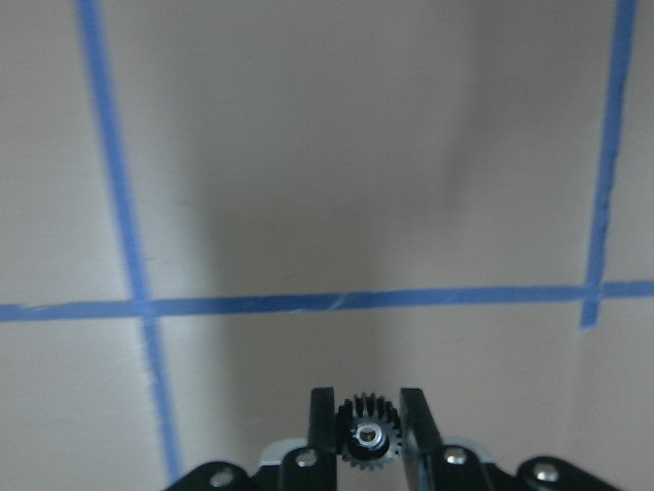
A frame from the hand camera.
Is the surface at (465,415) at less than 45 cm from the camera? Write 1 for yes and 0 for no.
=> 1
closer one? the surface at (284,354) / the surface at (491,465)
=> the surface at (491,465)
Quick one: depth of the surface at (291,64)?
=> 23.2 cm
